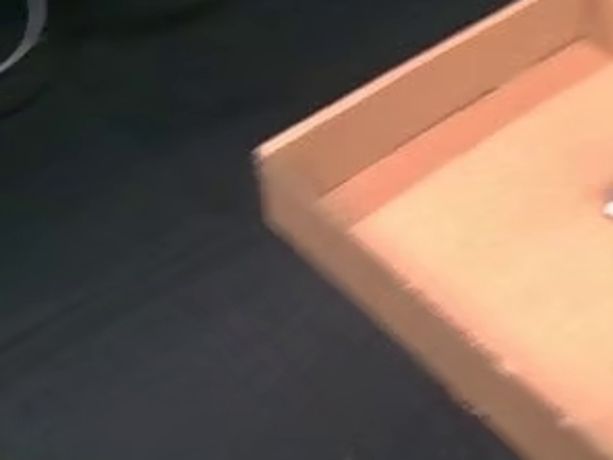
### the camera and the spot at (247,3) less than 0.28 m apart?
No.

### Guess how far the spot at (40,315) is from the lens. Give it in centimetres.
31.6 cm.

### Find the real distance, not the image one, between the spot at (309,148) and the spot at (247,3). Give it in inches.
6.2 in.

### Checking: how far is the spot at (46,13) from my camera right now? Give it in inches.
17.7 in.

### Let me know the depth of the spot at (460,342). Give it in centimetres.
26.1 cm.

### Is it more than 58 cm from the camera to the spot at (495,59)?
No.

